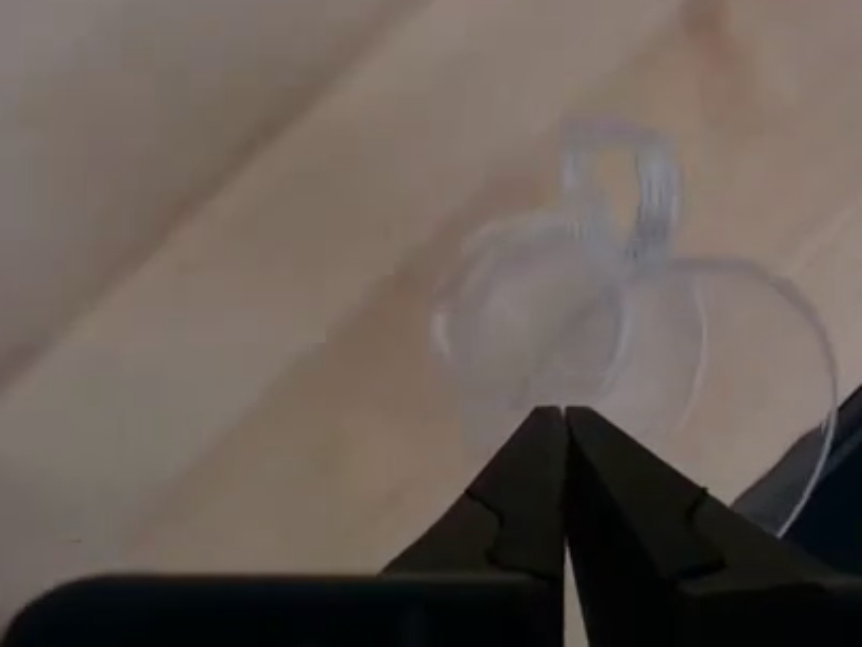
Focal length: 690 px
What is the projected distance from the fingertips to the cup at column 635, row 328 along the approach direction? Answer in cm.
12.6 cm

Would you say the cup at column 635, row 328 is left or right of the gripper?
Right

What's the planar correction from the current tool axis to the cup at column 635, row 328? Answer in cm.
Right by 3.5 cm, down by 2.7 cm

